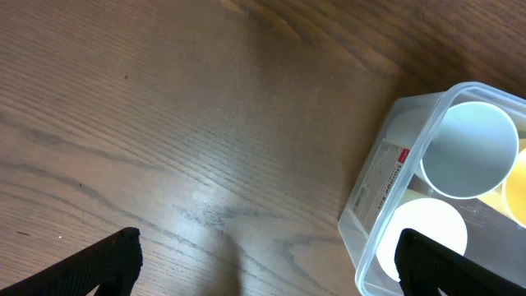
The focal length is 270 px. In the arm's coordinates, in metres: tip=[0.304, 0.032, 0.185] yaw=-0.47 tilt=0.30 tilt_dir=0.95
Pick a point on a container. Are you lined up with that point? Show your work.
Container: at (496, 246)
Where the gripper would land: (256, 150)
Offset right in the picture ≈ 0.287 m
Offset up in the picture ≈ -0.116 m
Picture right, in the arm's axes = (cos(yaw), sin(yaw)) = (cos(-0.47), sin(-0.47)) = (0.892, -0.453)
Picture up, in the arm's axes = (-sin(yaw), cos(yaw)) = (0.453, 0.892)
Move = offset right × picture right + offset up × picture up = 0.287 × (0.892, -0.453) + (-0.116) × (0.453, 0.892) = (0.203, -0.233) m
Goal = tip + move = (0.304, 0.032) + (0.203, -0.233) = (0.507, -0.201) m
Length of the move = √(0.203² + (-0.233)²) = 0.309 m
Lined up (within 0.02 m)? 0.309 ≥ 0.02, so no
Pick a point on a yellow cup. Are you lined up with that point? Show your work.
Yellow cup: at (505, 200)
Where the gripper would land: (256, 150)
Offset right in the picture ≈ 0.202 m
Offset up in the picture ≈ -0.026 m
Picture right, in the arm's axes = (cos(yaw), sin(yaw)) = (cos(-0.47), sin(-0.47)) = (0.892, -0.453)
Picture up, in the arm's axes = (-sin(yaw), cos(yaw)) = (0.453, 0.892)
Move = offset right × picture right + offset up × picture up = 0.202 × (0.892, -0.453) + (-0.026) × (0.453, 0.892) = (0.168, -0.115) m
Goal = tip + move = (0.304, 0.032) + (0.168, -0.115) = (0.472, -0.083) m
Length of the move = √(0.168² + (-0.115)²) = 0.204 m
Lined up (within 0.02 m)? 0.204 ≥ 0.02, so no
